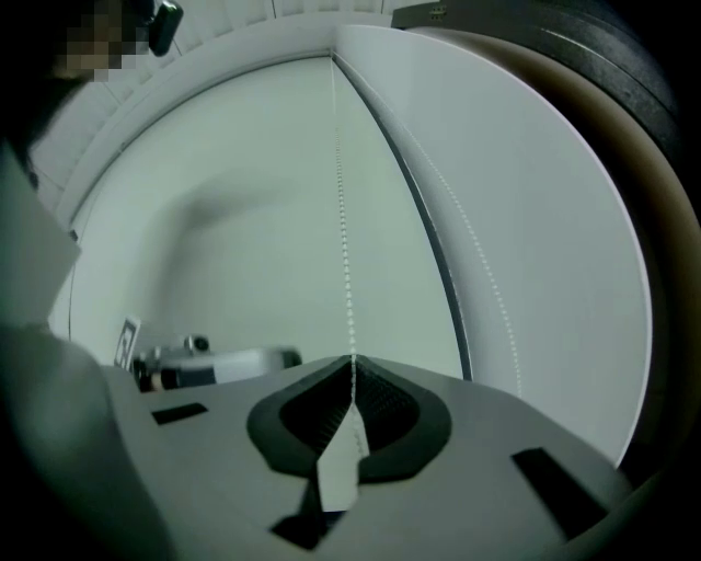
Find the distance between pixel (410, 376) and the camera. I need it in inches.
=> 2.8
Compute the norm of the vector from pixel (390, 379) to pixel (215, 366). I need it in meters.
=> 0.108
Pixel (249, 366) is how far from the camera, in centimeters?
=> 8.8
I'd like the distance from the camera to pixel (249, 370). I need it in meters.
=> 0.087
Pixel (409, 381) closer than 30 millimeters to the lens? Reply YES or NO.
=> NO
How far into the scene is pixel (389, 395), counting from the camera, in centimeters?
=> 6.7
